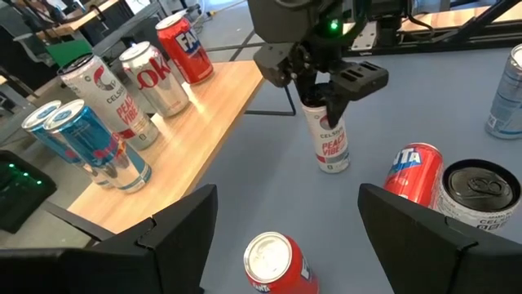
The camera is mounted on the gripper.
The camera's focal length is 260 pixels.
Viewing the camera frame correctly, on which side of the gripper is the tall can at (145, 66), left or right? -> Left
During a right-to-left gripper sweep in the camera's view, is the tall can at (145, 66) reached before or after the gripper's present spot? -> After
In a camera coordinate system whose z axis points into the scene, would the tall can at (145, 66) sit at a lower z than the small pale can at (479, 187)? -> No
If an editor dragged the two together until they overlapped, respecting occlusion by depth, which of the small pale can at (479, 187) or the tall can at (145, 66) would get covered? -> The tall can
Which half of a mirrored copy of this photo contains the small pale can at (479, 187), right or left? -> Left
